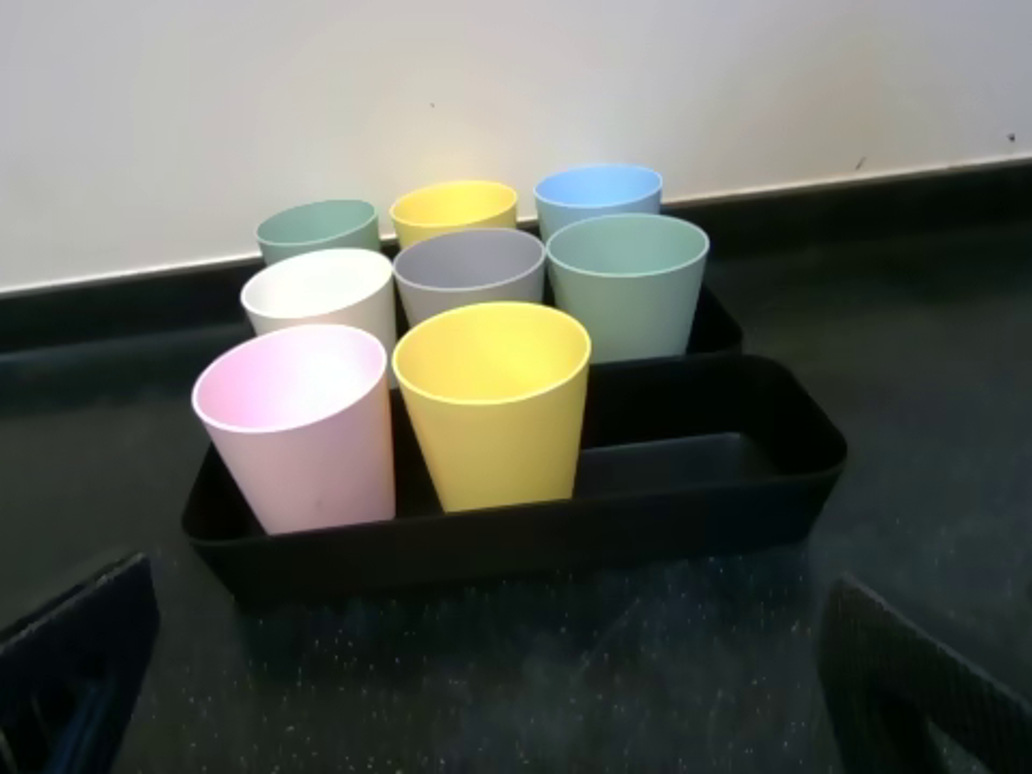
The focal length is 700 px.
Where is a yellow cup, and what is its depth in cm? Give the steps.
Position in the image: (491, 362)
Edges: (486, 303), (509, 504)
Size in the image = √((509 − 486)² + (504 − 303)²) = 202 px
Real size ≈ 8.3 cm
Depth = focal length × real size ÷ size in the image = 700 × 8.3 ÷ 202 = 28.8 cm
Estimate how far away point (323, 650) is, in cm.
26.5
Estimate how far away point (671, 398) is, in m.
0.32
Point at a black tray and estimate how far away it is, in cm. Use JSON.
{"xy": [714, 448], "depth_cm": 32.6}
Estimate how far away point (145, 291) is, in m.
0.48
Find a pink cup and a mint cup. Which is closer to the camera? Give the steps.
Pink cup: at (289, 394), depth ≈ 29.9 cm
Mint cup: at (624, 259), depth ≈ 35.9 cm
Compare the depths: 29.9 < 35.9
Closer: pink cup
